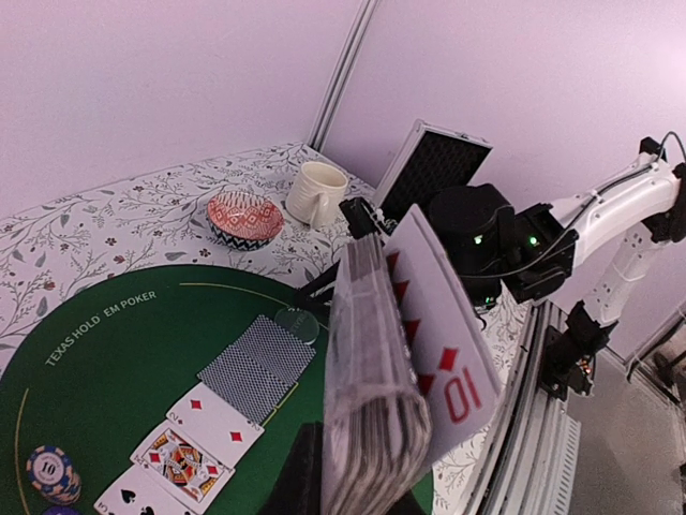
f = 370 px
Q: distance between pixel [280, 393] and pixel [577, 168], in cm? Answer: Approximately 71.3 cm
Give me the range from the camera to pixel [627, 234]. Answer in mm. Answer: Approximately 422 mm
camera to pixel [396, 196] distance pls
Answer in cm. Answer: Approximately 68.4 cm
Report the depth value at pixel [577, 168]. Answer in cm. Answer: Approximately 65.0 cm
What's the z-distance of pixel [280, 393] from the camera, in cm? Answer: Approximately 38.0 cm
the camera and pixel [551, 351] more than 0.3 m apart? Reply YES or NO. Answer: YES
